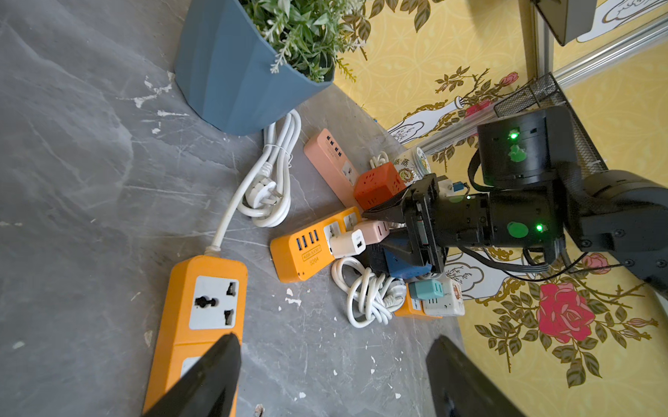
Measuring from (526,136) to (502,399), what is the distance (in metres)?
0.179

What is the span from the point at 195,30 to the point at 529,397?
937mm

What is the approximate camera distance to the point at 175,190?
223mm

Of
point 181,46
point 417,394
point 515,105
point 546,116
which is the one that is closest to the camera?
point 546,116

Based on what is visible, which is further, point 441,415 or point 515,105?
point 515,105

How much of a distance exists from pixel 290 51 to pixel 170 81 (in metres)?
0.135

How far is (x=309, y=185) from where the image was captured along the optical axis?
376mm

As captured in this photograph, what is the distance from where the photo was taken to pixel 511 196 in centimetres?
21.8

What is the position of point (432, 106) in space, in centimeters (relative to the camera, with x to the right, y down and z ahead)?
(28.9, -28.2, 74.4)

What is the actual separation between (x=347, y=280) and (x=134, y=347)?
0.257m

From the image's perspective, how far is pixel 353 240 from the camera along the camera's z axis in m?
0.301

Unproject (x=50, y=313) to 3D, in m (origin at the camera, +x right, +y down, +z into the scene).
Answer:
(-0.166, 0.058, 0.146)

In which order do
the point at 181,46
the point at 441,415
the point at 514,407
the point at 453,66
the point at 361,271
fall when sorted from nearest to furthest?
the point at 514,407 → the point at 441,415 → the point at 181,46 → the point at 361,271 → the point at 453,66

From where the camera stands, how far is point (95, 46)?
20.9cm

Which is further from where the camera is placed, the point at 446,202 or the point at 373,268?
the point at 373,268

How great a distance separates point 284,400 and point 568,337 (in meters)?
0.720

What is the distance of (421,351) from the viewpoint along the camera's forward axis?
0.484 m

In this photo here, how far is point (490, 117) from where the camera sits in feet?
2.576

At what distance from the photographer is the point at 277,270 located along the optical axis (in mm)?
277

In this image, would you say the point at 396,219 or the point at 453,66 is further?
the point at 453,66

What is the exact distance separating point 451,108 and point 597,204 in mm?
667

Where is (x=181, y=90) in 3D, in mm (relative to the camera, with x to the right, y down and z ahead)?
(-159, -115, 259)

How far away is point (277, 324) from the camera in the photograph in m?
0.260
